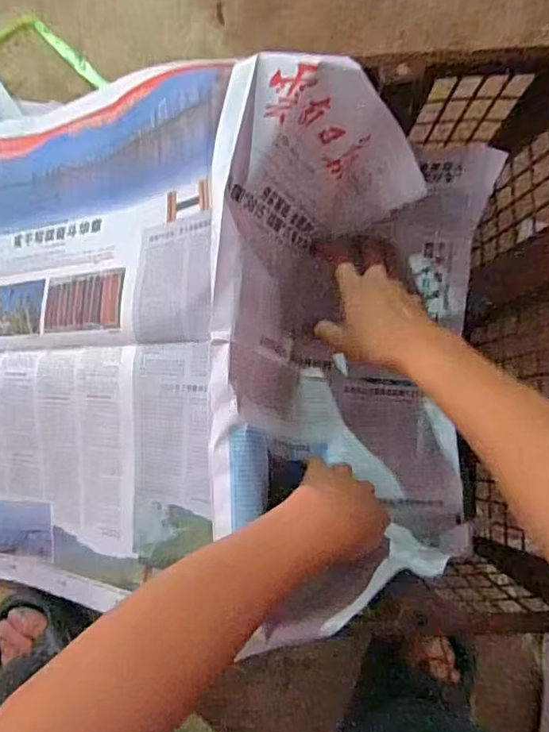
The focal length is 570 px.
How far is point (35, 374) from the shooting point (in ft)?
1.91

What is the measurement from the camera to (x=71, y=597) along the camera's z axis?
0.57 m

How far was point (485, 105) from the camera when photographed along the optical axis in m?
0.56

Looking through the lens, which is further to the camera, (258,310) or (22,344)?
(22,344)

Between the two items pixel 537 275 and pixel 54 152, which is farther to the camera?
pixel 54 152

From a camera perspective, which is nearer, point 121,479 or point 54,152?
point 121,479

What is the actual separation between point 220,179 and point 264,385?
181 millimetres

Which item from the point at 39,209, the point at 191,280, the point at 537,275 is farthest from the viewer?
the point at 39,209

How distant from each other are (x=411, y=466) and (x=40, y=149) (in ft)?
1.76

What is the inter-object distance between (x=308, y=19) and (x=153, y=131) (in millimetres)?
287

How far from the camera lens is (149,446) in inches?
20.83

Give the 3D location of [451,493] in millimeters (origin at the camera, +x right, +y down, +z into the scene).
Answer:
(184, 144, 628)

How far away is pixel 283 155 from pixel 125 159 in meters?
0.16

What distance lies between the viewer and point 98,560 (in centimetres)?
55.0

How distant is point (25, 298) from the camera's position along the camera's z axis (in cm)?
60.1

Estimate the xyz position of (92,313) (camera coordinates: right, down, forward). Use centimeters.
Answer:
(-18.6, -4.7, 56.0)

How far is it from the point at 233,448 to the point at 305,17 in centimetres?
53.0

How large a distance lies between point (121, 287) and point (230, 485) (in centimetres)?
22.8

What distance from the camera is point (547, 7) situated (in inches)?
29.00

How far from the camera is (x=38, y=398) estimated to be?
582 millimetres

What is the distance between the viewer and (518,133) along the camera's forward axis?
586 mm

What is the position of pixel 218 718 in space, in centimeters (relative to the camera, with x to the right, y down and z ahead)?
(-7.0, 43.1, 63.9)

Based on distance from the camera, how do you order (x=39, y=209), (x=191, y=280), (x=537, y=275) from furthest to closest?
(x=39, y=209)
(x=537, y=275)
(x=191, y=280)
